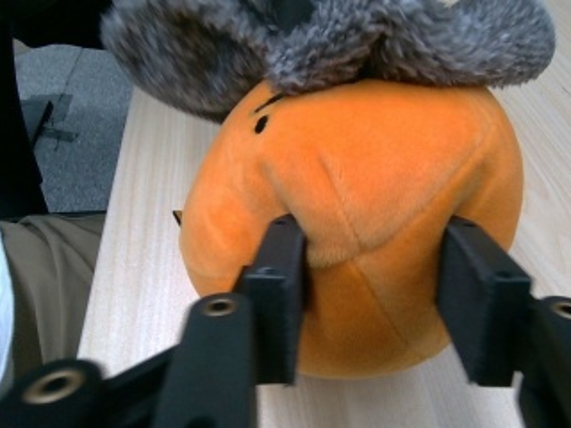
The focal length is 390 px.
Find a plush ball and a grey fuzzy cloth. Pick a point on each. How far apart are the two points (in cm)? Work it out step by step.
Plush ball: pixel (370, 156), depth: about 8.6 cm
Grey fuzzy cloth: pixel (197, 49), depth: about 12.5 cm
Gap across the image: about 6.6 cm
Depth gap = 12.5 - 8.6 = 3.9 cm
Distance = sqrt(gap across the image^2 + depth gap^2) = sqrt(6.6^2 + 3.9^2) = 7.7 cm
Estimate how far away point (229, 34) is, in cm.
11.7
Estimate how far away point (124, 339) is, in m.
0.164
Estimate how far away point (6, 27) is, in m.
0.292
